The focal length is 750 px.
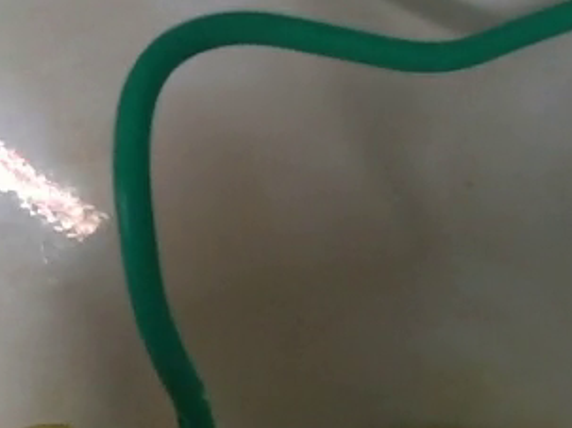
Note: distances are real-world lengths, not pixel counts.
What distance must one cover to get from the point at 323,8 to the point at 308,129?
0.044 ft

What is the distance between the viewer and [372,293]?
0.290 ft

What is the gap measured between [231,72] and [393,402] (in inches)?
1.73

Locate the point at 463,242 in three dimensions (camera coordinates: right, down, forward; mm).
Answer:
(20, 3, 85)

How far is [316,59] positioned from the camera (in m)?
0.082

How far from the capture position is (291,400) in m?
0.093

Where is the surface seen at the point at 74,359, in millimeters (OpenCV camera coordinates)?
(-28, 19, 96)

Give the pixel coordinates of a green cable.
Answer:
(133, 193)

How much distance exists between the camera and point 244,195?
0.286 ft

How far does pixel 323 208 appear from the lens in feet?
0.284

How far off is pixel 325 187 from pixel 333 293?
0.042ft

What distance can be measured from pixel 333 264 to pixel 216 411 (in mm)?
25

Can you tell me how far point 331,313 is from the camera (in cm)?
9.0

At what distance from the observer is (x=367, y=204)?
3.37 inches

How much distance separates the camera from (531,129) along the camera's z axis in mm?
81
